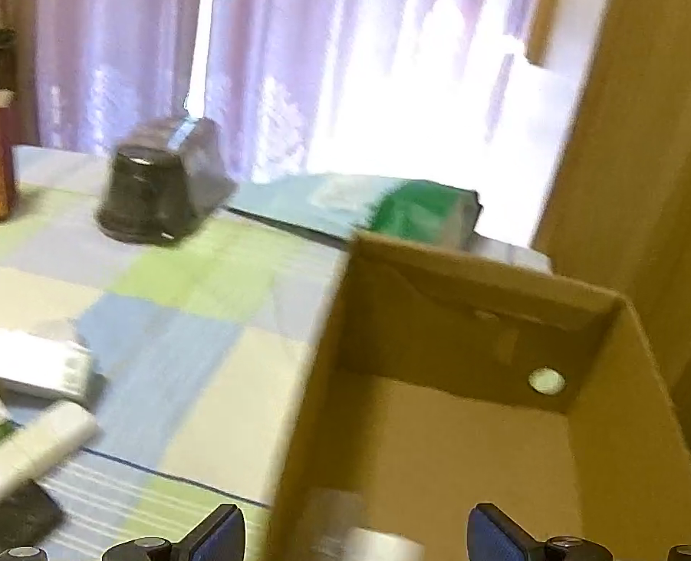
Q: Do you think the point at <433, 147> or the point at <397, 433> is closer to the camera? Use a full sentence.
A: From the camera's viewpoint, the closer of the point at <433, 147> and the point at <397, 433> is the point at <397, 433>.
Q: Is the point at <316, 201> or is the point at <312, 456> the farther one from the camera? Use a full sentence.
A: In terms of distance to the camera, between the point at <316, 201> and the point at <312, 456> the larger belongs to the point at <316, 201>.
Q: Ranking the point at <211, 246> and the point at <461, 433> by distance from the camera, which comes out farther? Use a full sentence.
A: Comparing the point at <461, 433> and the point at <211, 246>, the more distant object is the point at <211, 246>.
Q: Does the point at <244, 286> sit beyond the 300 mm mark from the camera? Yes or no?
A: yes
